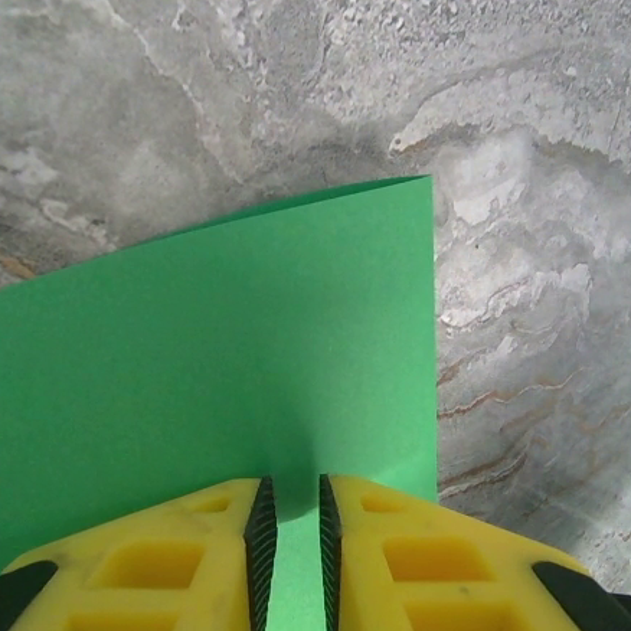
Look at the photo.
Operator: So is the grey stone at x=105, y=62 left of the fingers, or right of them? Reply in plain English.
Robot: Left, no doubt.
Operator: Please find the distance between the paper at x=177, y=365 and the gripper's fingertips. [inches] Reply in plain English.
Robot: I estimate 1.3in.
Operator: From what the wrist cam shows, up or down to be dead-on the grey stone at x=105, y=62? Reply in plain English.
Robot: Go up to aim at the grey stone at x=105, y=62.
